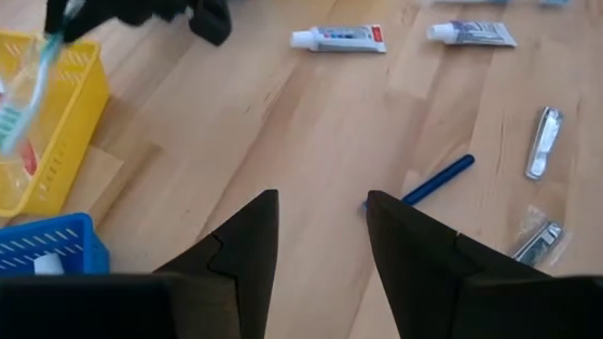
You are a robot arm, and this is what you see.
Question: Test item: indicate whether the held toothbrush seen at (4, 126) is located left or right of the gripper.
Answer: The answer is left.

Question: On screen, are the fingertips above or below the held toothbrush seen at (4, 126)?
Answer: The fingertips appear below the held toothbrush seen at (4, 126) in the frame.

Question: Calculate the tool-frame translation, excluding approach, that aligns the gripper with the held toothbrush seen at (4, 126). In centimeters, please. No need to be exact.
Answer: Move 23 cm left and 2 cm down.

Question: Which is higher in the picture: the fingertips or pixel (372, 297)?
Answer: In the picture, the fingertips appear higher than pixel (372, 297).

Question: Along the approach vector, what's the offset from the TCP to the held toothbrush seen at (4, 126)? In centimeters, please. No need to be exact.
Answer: 16 cm forward.

